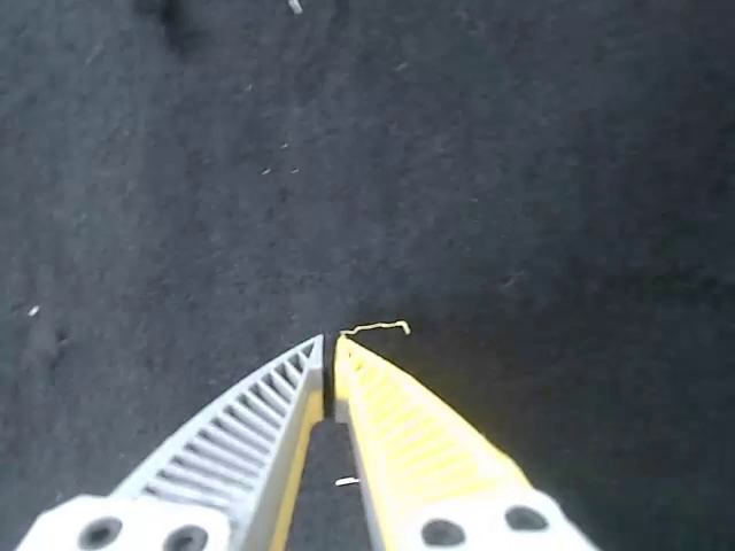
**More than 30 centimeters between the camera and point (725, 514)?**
No

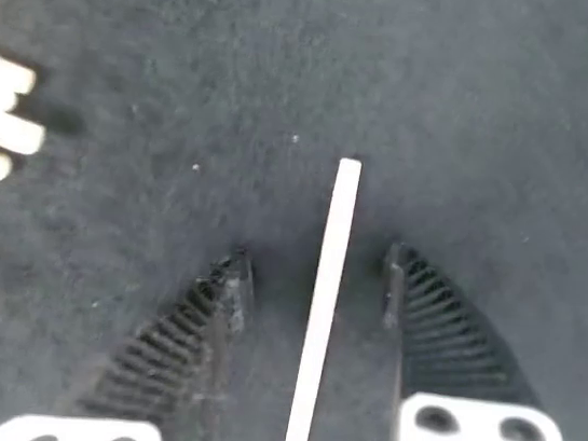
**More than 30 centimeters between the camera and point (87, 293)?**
No

